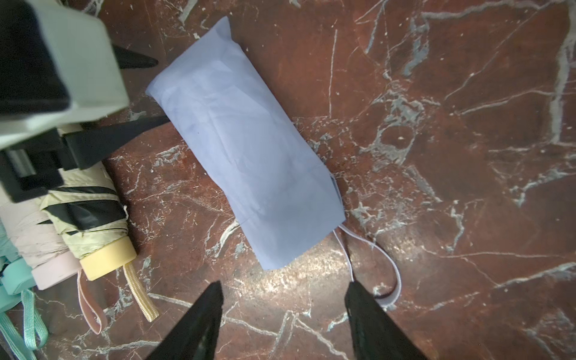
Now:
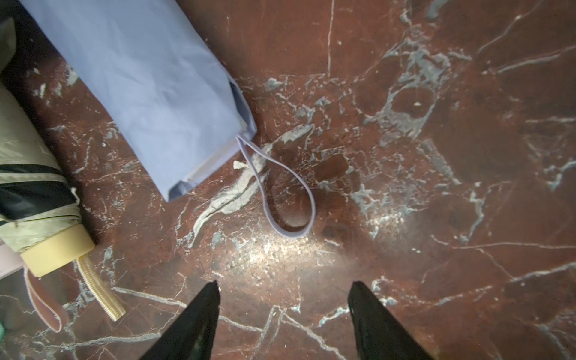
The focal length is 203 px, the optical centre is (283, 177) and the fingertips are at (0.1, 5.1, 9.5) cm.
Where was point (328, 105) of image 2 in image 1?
[331, 140]
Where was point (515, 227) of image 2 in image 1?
[492, 239]
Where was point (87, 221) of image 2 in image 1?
[132, 234]
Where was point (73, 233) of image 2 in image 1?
[122, 243]
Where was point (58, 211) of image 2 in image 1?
[113, 225]
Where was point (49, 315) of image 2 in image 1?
[92, 318]
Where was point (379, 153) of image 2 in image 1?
[372, 176]
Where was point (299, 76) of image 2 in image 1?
[307, 117]
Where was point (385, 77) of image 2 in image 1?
[374, 118]
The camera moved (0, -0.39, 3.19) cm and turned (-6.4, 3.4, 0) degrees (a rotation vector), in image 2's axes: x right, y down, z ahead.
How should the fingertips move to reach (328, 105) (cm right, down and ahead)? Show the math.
Match in image 1: (331, 140)
Lens distortion: small, but non-square pixels can throw off triangulation
Depth ≈ 12.4 cm
Right of the camera ≈ 2.8 cm
Down from the camera ≈ -4.1 cm
From the fingertips = (right, down, depth) - fingertips = (2.8, -4.1, 12.4) - (0.1, 5.1, 9.5) = (2.7, -9.2, 2.9) cm
Between the fingers? no
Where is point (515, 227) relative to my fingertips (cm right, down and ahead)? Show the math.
Match in image 1: (492, 239)
Lens distortion: small
Without the rotation = (492, 239) rotated by (6.4, -3.4, 0) degrees = (464, 212)
Parallax in x = 464 - 515 = -51 px
Pixels from centre = 464 - 283 = 181 px
Depth = (focal length * move right - pixels from centre * move ahead) / parallax = (203 * 0 - 181 * 3.19) / (-51) = (0 - 577.39) / (-51) = -577.39 / (-51) = 11.3 cm
Right of the camera = (x - centre x) * depth / focal length = (515 - 283) * 11.3 / 203 = 12.9 cm
Down from the camera = (y - centre y) * depth / focal length = (227 - 177) * 11.3 / 203 = 2.8 cm
From the fingertips = (right, down, depth) - fingertips = (12.9, 2.8, 11.3) - (0.1, 5.1, 9.5) = (12.8, -2.3, 1.8) cm
Between the fingers? no
